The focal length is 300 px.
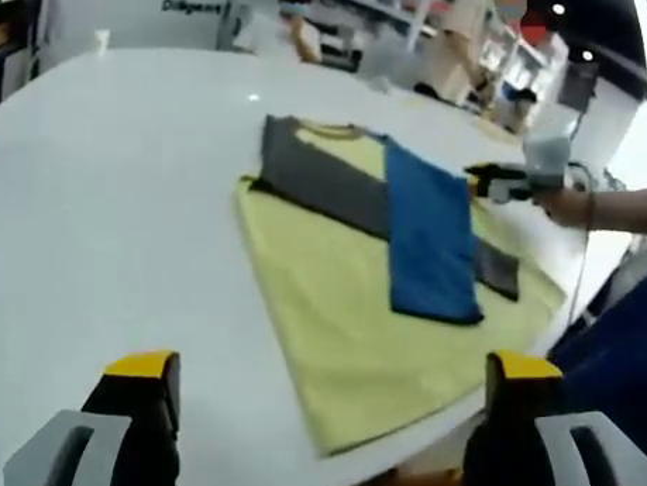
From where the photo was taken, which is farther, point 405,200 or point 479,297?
point 405,200

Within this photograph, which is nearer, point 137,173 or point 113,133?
point 137,173

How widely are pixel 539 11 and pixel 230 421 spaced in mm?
5161

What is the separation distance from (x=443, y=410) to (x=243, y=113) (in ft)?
1.549

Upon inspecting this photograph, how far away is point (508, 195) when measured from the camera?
15.09 inches

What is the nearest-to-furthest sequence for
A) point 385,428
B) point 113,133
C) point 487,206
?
point 385,428
point 113,133
point 487,206

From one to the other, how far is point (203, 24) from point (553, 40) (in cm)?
485.4

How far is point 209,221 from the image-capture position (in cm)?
23.9

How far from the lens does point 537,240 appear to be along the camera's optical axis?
0.421 metres

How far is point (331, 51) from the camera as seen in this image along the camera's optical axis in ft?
7.252

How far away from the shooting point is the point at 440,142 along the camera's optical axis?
0.658 meters

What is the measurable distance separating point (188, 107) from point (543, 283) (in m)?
0.581

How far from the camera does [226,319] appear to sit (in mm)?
180

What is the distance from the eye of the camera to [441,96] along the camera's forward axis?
140.9 cm

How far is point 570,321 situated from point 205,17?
2935 mm

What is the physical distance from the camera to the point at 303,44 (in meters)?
1.542

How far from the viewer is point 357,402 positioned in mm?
161

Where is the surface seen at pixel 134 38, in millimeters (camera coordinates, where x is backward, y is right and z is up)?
(-1730, -1626, 1703)

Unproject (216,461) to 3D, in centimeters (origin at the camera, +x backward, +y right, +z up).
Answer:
(-11.4, -5.3, -11.0)

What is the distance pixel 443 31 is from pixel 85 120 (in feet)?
5.334

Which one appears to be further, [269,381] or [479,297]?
[479,297]

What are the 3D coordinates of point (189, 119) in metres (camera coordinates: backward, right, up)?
(-0.380, -0.196, 0.178)

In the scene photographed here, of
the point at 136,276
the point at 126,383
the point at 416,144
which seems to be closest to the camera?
the point at 126,383
